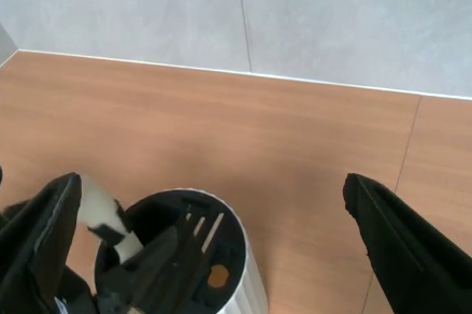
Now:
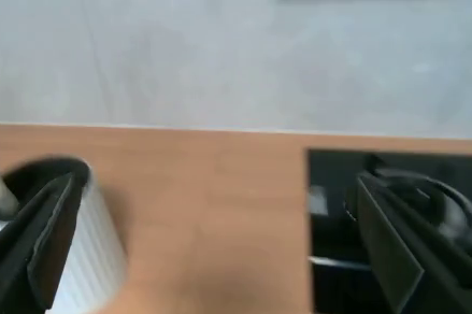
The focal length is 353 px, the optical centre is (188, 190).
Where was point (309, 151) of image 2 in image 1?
out of view
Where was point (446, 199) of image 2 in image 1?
out of view
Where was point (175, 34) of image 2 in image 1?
out of view
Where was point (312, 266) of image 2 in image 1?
out of view
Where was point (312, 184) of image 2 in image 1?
out of view
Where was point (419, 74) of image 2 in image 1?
out of view
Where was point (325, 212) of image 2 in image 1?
out of view
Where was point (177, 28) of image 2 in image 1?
out of view
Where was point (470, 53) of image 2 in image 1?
out of view
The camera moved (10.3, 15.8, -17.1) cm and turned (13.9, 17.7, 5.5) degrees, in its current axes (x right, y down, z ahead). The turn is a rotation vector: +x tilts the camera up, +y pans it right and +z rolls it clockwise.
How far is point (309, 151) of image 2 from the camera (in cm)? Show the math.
Same point in image 1: out of view, so can't triangulate
Depth: about 75.4 cm
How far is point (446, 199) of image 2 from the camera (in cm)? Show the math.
Same point in image 1: out of view, so can't triangulate
Depth: about 61.4 cm
